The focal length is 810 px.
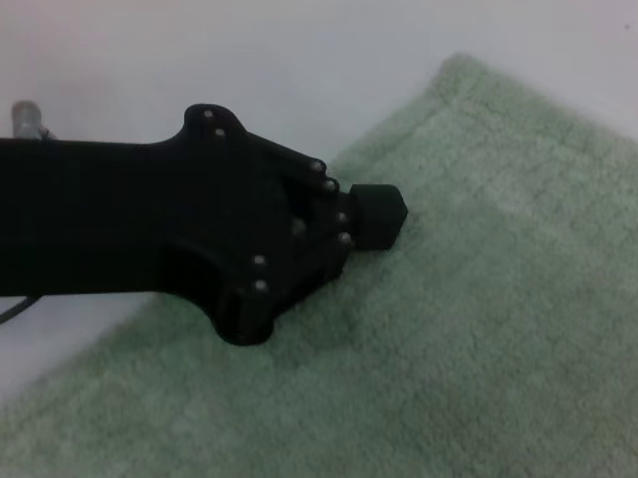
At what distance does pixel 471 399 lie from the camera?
0.26 m

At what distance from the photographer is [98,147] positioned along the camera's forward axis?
0.25 m

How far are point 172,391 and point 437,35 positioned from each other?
0.693 ft

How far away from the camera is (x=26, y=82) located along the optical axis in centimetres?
40.0

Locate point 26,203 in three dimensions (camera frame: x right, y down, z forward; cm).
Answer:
(-8.1, -1.0, 22.8)

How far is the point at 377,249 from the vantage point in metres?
0.30

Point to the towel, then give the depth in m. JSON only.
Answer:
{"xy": [550, 387], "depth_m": 0.263}

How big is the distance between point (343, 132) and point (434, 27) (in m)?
0.08

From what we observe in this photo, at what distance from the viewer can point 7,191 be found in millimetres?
227

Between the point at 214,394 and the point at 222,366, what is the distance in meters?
0.01

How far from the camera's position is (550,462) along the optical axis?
0.25 metres

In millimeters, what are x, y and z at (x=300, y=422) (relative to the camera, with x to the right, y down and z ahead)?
(-6, 61, 266)

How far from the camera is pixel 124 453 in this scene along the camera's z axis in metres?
0.27

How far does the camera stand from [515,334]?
0.28 m

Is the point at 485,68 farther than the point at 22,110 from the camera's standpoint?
Yes

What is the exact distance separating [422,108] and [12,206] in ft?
0.61

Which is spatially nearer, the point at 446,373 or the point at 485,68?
the point at 446,373
